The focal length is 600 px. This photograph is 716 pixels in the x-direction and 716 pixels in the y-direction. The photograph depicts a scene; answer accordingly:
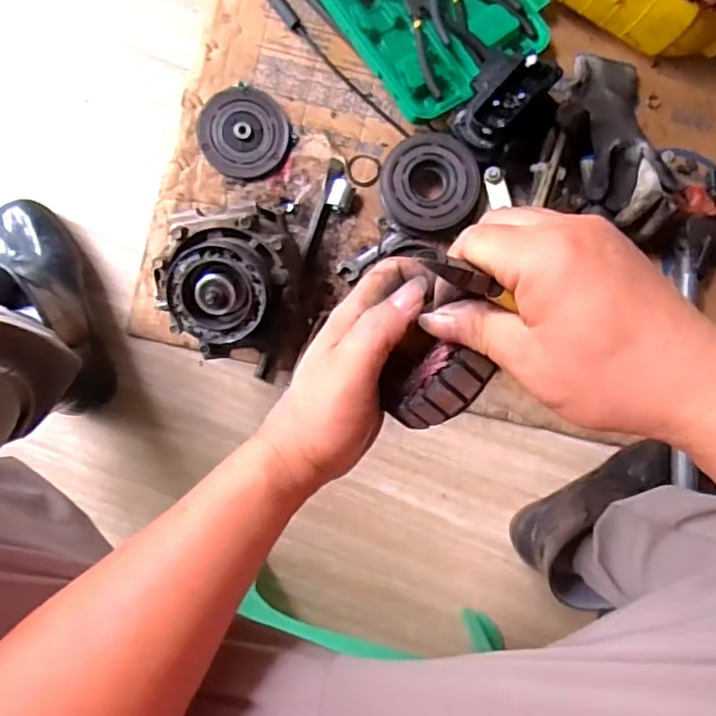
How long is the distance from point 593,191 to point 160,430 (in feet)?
1.872

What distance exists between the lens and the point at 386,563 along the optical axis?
0.699 m

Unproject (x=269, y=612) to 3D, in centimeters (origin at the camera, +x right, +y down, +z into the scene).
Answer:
(-8.1, 23.2, 54.8)

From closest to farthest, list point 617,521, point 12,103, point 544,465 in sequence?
1. point 617,521
2. point 544,465
3. point 12,103

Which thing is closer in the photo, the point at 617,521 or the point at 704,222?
the point at 617,521

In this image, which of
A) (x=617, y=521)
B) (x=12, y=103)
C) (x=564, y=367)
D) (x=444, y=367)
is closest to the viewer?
(x=564, y=367)

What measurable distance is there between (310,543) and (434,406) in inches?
18.18

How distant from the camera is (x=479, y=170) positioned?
705 millimetres

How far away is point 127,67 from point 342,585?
51.49 inches

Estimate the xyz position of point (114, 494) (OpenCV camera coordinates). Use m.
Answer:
(-0.291, 0.163, 0.719)

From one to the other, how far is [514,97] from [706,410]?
55.0 centimetres

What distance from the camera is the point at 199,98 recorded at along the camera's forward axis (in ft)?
2.399

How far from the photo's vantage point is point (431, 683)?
0.313 metres

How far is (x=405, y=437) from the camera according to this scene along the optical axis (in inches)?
28.08

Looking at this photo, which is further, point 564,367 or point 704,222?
point 704,222

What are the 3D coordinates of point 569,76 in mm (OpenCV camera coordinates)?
(254, -338, 723)

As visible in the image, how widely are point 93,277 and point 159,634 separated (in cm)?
53.7

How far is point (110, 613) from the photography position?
26.2 cm

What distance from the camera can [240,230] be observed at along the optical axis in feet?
1.805

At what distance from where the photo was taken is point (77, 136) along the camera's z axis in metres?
1.381

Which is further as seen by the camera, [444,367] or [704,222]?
[704,222]

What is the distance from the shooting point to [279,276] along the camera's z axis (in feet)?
1.851

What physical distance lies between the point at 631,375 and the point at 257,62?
66.8 cm
